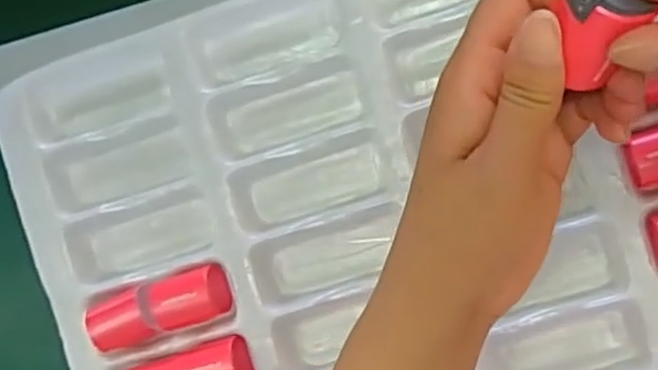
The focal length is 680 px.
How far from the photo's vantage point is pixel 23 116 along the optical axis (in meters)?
0.451

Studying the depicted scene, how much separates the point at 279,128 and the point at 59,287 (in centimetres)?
16.3

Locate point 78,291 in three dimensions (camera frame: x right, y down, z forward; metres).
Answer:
(-0.144, 0.064, 0.435)

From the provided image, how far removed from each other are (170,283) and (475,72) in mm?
246

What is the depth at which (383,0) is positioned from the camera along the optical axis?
39.4cm

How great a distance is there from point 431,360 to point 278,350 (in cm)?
16.4

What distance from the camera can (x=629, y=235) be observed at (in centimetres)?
34.2

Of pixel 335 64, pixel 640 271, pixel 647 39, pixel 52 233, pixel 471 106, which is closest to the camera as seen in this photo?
pixel 647 39

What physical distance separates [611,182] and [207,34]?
248 mm

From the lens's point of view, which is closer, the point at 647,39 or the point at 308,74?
the point at 647,39

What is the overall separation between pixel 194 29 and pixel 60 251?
6.06 inches

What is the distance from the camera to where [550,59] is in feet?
0.708

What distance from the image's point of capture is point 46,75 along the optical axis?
45.5cm

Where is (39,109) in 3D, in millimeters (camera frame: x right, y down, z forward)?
(-171, -45, 454)

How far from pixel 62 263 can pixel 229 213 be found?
0.347 ft

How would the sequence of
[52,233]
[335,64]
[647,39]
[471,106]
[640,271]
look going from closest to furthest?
[647,39], [471,106], [640,271], [335,64], [52,233]

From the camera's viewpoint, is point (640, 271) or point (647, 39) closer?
point (647, 39)

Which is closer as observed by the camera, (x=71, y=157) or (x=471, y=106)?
(x=471, y=106)

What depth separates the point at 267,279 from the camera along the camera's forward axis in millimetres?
408

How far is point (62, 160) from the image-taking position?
0.437m

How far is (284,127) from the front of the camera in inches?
16.25

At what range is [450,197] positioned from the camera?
227 millimetres

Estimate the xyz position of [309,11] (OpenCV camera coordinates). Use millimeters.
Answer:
(-9, -101, 410)
